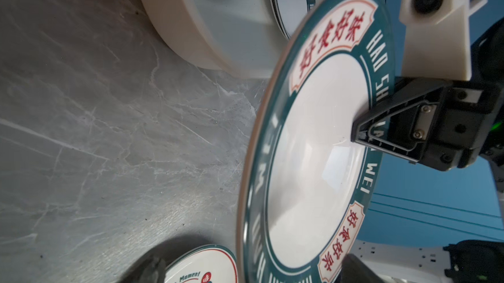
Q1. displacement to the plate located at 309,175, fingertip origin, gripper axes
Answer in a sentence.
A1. Reaching the plate located at 309,175 means the fingers travel 0.039 m right, 0.021 m up and 0.045 m forward.

